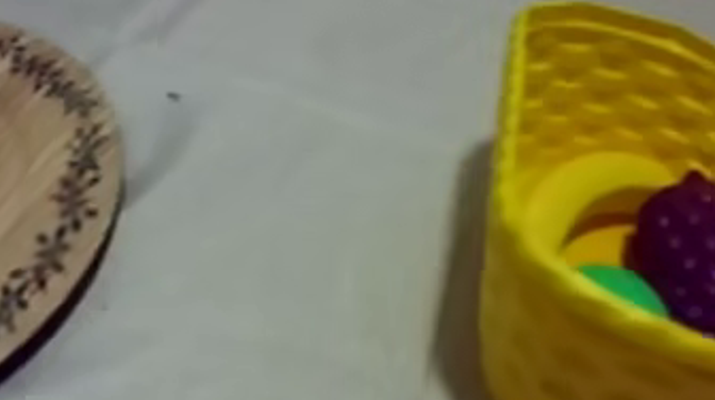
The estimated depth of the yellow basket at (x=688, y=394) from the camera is 26cm.
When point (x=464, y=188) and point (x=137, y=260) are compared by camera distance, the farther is point (x=464, y=188).
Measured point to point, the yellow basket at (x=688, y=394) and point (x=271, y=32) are 34cm apart.
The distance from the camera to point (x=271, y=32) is 51cm.
